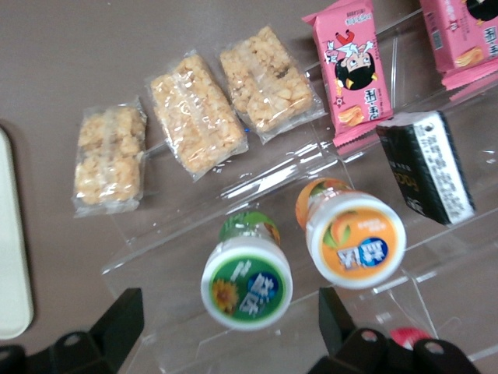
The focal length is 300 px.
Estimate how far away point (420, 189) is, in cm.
20.2
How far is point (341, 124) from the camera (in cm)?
26.2
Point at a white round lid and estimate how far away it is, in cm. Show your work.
Location: (355, 233)
Edge pixels: (341, 194), (372, 286)
Apparent size = √((372 − 341)² + (286 − 194)²) = 97 px
True size ≈ 5.6 cm
Distance from the camera = focal length × true size ÷ apparent size = 300 × 5.6 ÷ 97 = 17.3 cm
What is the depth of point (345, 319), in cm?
10.8
